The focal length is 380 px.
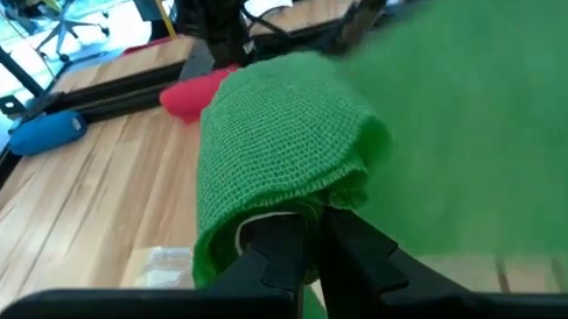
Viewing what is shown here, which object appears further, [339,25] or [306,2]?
[306,2]

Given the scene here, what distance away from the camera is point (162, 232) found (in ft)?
1.243

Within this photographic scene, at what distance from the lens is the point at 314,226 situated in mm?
93

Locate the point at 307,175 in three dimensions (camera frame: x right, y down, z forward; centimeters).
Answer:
(0.6, 0.4, 9.3)

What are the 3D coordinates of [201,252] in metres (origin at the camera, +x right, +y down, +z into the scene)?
(-0.022, 0.024, 0.099)

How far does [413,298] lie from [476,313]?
0.92 inches

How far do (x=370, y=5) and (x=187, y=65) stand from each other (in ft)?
0.864

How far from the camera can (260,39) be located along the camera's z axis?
20.22 inches

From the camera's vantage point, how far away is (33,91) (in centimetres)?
267.1

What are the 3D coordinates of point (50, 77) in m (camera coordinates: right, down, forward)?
(-1.809, -0.637, 2.815)

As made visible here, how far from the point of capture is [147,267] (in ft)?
1.163

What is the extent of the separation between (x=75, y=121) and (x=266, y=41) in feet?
0.987

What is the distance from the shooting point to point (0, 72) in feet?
10.631

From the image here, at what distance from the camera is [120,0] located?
3134 mm

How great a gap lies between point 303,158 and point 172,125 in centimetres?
43.2

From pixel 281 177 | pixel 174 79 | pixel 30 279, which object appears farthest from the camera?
pixel 174 79

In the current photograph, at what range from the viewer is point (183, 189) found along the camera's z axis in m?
0.411

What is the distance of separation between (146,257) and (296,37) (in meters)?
0.322

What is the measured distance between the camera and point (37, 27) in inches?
120.66

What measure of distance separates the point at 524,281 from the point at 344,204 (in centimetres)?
21.6

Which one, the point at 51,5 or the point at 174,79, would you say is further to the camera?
the point at 51,5

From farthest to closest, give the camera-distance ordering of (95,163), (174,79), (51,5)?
(51,5) → (174,79) → (95,163)

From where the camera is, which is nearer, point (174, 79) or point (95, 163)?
point (95, 163)
